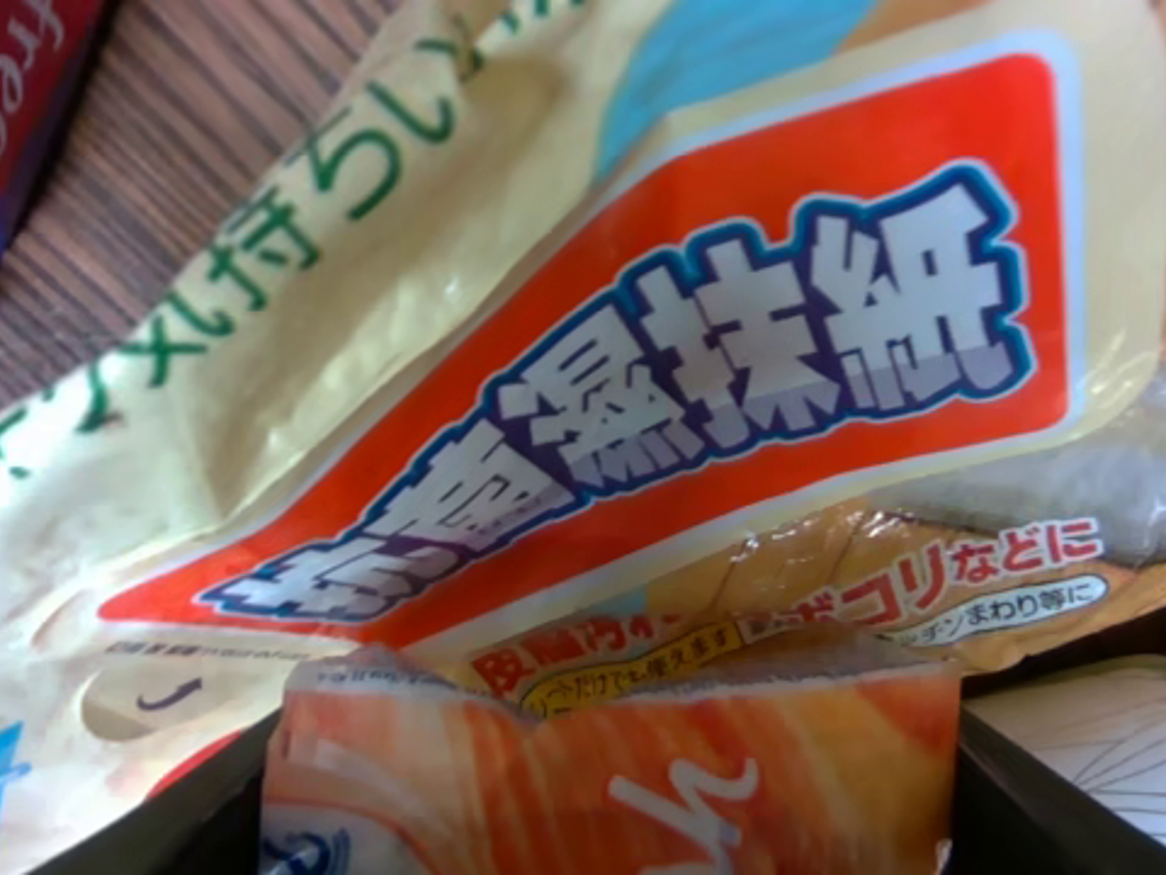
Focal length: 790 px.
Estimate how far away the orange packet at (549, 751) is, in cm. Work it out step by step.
True size ≈ 6.3 cm
Edges: (270, 751), (953, 751)
Size in the image = 953 − 270 = 683 px
Depth = focal length × true size / size in the image = 790 × 6.3 / 683 = 7.3 cm
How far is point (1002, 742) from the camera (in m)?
0.07
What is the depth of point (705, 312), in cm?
6.9
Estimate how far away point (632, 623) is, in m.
0.10
